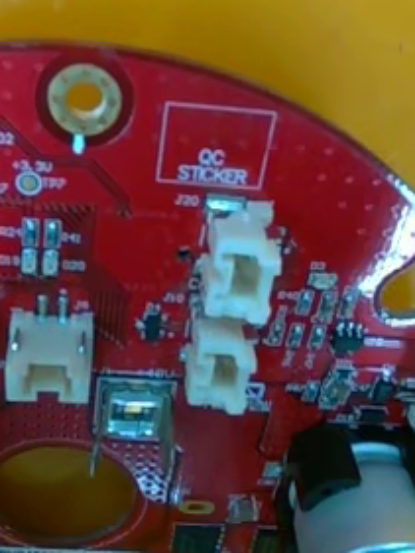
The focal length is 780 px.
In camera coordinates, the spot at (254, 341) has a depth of 0.078 m.
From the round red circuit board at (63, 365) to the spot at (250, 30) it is 0.038 m.
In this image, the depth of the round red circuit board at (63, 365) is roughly 0.072 m.
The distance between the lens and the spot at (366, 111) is 0.084 m.
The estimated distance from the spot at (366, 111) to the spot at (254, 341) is 0.027 m.
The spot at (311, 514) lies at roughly 0.084 m from the camera.
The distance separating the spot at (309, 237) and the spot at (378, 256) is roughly 0.007 m.
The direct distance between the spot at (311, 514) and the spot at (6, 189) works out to 0.047 m.
